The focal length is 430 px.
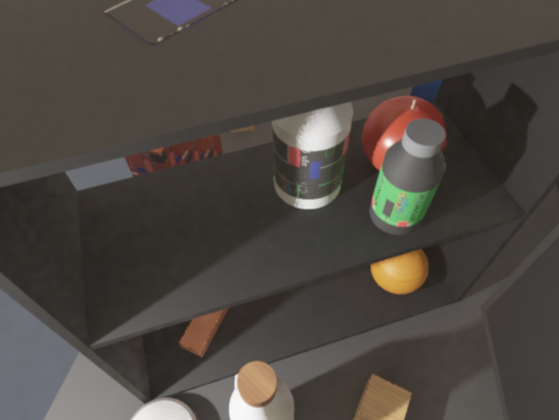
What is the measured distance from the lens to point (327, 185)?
407 mm

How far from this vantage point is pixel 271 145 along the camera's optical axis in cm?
48.2

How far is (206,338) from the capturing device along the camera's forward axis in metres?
0.548

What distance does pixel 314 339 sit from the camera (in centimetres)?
56.6

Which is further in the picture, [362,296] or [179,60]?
[362,296]

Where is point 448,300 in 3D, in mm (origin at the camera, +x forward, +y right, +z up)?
(596, 230, -123)

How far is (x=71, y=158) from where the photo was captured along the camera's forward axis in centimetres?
19.7

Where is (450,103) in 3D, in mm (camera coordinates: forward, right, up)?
(493, 193, 121)

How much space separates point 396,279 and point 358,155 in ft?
0.598

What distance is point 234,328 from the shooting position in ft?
1.884

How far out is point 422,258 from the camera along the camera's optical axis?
56.3cm

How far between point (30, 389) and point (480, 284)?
1397mm

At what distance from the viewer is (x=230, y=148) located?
0.774m

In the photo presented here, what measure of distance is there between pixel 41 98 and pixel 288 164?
0.213 metres

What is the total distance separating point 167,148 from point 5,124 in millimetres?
293
